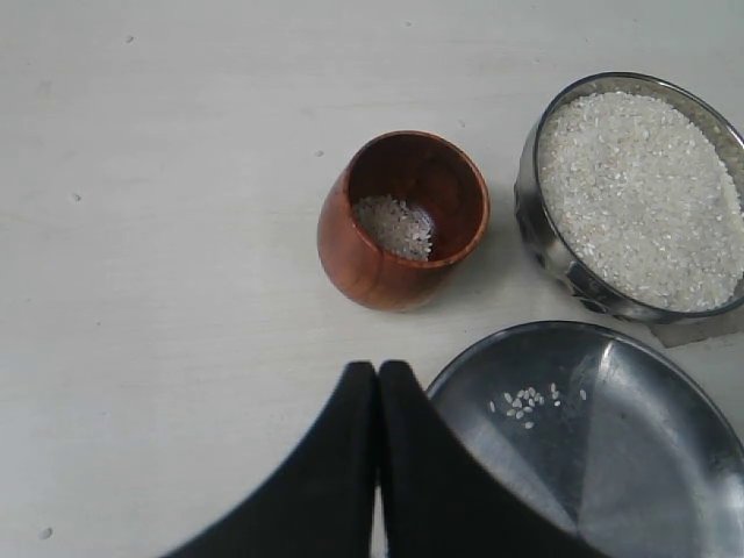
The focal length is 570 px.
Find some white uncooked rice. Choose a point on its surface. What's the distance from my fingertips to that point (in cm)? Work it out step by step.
Where the fingertips would meet: at (378, 405), depth: about 12.0 cm
White uncooked rice: at (642, 197), depth: about 29.9 cm
Ahead = object depth - fingertip depth = 29.9 - 12.0 = 17.9 cm
Right of the fingertips: about 14.0 cm
Down from the fingertips: about -6.1 cm
Total distance = sqrt(ahead^2 + right^2 + down^2) = sqrt(17.9^2 + 14.0^2 + (-6.1)^2) = 23.5 cm
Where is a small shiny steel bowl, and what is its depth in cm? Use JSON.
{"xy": [543, 238], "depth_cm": 27.9}
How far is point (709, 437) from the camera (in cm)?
30.5
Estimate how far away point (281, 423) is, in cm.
27.3
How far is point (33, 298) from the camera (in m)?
0.270
